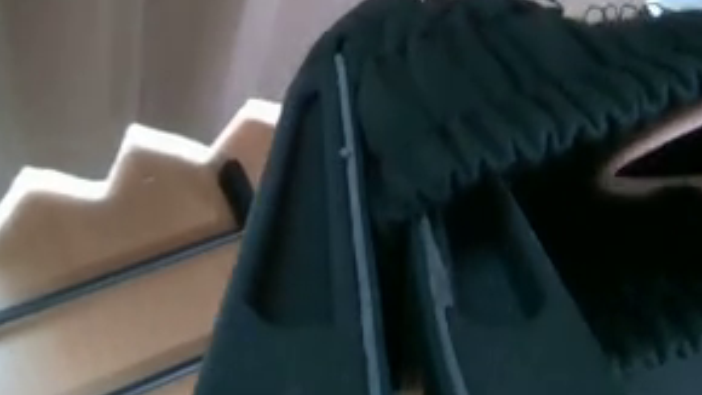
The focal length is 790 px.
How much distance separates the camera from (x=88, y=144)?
3.609 feet

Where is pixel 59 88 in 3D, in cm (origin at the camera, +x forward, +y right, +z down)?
(92.7, -35.3, -13.2)

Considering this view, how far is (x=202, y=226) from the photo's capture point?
128.6cm

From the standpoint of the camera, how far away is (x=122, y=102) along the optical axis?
1.01 meters

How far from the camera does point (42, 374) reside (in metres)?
1.11

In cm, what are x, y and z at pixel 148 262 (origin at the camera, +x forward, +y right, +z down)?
(121.8, -31.3, 10.0)

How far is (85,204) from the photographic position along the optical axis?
1.23 meters

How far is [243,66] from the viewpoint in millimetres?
1061

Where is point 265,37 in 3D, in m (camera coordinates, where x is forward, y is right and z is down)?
(1.011, -0.112, -0.210)

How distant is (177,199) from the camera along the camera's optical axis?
129.1cm

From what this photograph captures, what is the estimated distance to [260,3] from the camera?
94.9 centimetres

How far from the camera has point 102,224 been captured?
1227 mm
